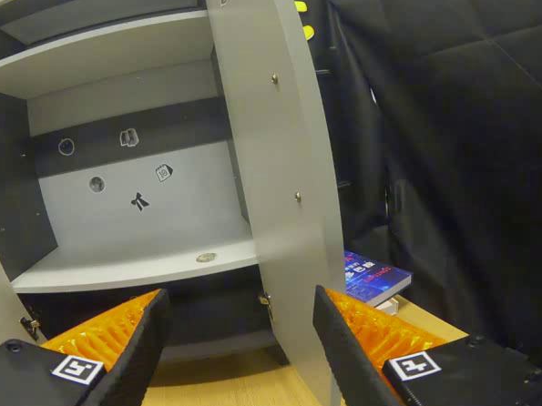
Which one is less deep in the scene, pixel x=341, y=79 or pixel x=43, y=23?
Pixel x=43, y=23.
What's the distance from my viewpoint to pixel x=311, y=75? Roughly is fine. Say it as you would aloud.
Seven inches.
Farther one, pixel x=459, y=170 or pixel x=182, y=226?
Pixel x=459, y=170.
I'm trying to figure out if pixel x=423, y=26 or pixel x=37, y=269 is closer to the camera. Which?
Pixel x=37, y=269.
